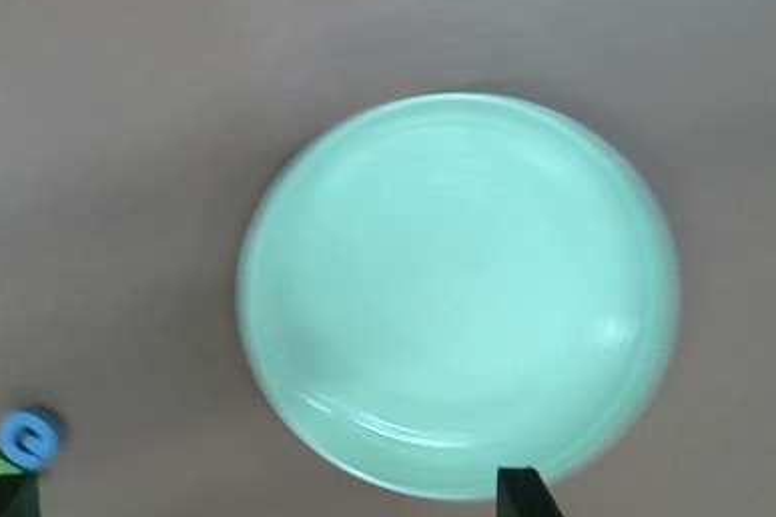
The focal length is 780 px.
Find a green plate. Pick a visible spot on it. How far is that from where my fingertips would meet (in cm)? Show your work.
Where the fingertips would meet: at (268, 483), depth ≈ 16.4 cm
Green plate: at (460, 293), depth ≈ 38.3 cm
Forward = object depth − fingertip depth = 38.3 − 16.4 = 21.9 cm
Right of the fingertips ≈ 8.0 cm
Down from the fingertips ≈ -1.4 cm
Total distance = √(forward² + right² + down²) = √(21.9² + 8.0² + (-1.4)²) = 23.4 cm
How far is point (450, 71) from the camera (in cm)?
36.8
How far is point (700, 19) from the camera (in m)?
0.356
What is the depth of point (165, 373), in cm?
40.6
